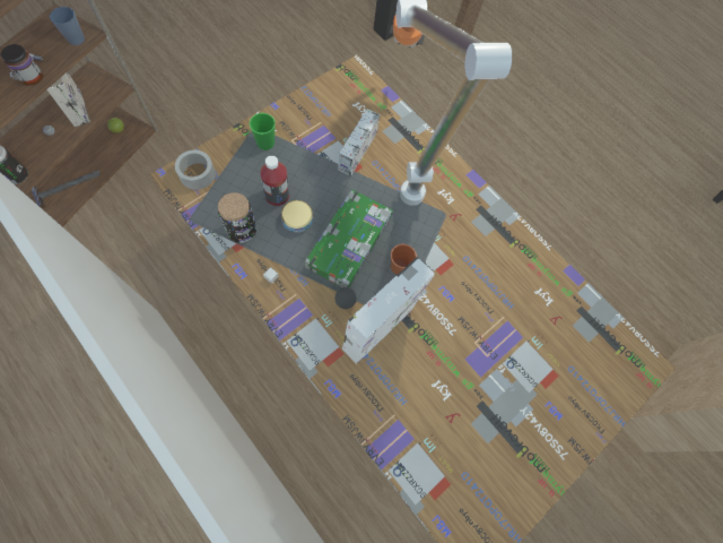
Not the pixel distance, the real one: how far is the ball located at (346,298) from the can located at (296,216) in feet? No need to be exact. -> It comes to 1 ft.
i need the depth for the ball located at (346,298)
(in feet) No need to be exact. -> Roughly 4 ft.
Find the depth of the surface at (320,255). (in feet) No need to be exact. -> I'd estimate 4 ft.
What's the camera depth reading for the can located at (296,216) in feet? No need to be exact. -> Roughly 4 ft from the viewpoint.
